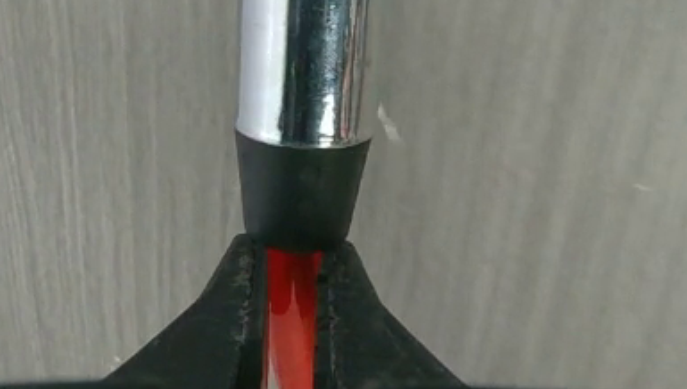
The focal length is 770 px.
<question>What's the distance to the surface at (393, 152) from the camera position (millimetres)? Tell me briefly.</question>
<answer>In camera coordinates, the surface at (393, 152) has a depth of 246 mm.</answer>
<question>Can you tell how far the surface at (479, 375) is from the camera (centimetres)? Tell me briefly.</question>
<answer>The surface at (479, 375) sits 27.5 cm from the camera.</answer>
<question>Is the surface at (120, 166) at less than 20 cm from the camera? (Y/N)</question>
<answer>N.</answer>
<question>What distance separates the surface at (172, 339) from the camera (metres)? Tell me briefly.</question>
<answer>In camera coordinates, the surface at (172, 339) has a depth of 0.093 m.</answer>
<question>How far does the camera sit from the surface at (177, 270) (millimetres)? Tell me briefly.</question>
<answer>The camera is separated from the surface at (177, 270) by 301 mm.</answer>
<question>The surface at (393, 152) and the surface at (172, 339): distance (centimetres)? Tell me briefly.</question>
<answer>The distance from the surface at (393, 152) to the surface at (172, 339) is 16.1 cm.</answer>
